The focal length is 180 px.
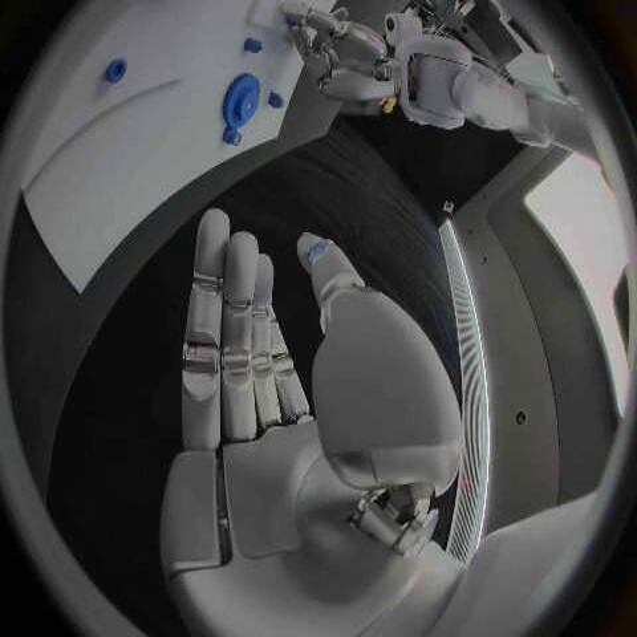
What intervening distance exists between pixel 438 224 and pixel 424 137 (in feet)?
3.770

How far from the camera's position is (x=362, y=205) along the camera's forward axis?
1280 millimetres

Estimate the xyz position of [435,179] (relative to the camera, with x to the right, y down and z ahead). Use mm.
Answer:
(1788, -1615, 1945)

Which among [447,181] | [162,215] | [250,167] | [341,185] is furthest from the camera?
[447,181]

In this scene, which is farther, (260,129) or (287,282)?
(287,282)

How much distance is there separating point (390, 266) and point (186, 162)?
50.45 inches

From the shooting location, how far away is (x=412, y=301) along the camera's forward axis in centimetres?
121.0

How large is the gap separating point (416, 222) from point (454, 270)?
713mm

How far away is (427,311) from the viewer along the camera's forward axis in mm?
1306

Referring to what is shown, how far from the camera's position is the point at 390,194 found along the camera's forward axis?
5.495ft

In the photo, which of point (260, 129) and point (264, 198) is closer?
point (260, 129)

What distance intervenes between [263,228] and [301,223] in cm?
22.6

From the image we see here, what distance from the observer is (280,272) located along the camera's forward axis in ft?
2.465

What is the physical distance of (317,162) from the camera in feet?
3.890

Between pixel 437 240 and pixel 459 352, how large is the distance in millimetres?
1341

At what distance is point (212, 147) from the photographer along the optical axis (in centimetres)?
17.1

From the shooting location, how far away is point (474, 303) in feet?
4.712

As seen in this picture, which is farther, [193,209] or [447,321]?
[447,321]

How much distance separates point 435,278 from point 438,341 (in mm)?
650

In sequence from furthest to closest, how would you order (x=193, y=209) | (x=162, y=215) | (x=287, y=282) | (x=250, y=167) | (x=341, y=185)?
1. (x=341, y=185)
2. (x=287, y=282)
3. (x=250, y=167)
4. (x=193, y=209)
5. (x=162, y=215)

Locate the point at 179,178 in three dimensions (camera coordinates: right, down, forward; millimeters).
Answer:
(-158, -133, 153)

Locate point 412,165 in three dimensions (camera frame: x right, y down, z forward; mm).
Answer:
(1429, -1771, 1993)

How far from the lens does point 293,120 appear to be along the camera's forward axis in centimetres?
31.1
